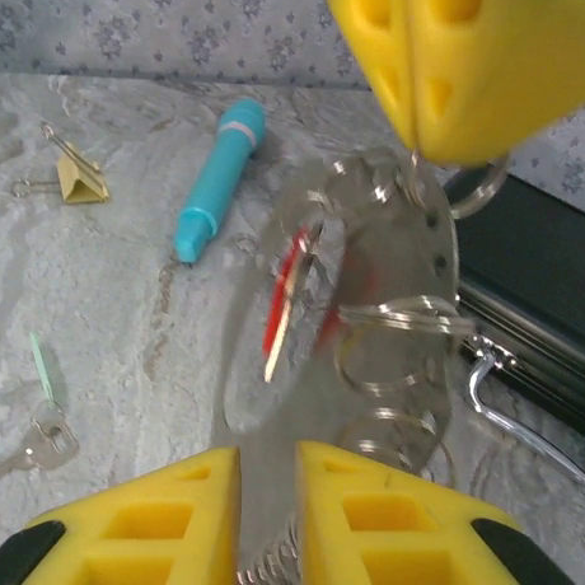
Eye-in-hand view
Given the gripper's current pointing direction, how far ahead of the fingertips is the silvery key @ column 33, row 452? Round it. 12 cm.
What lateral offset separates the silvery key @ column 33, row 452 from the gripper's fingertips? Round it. 11 cm to the left.
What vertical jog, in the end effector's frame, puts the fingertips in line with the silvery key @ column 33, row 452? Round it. 11 cm down.
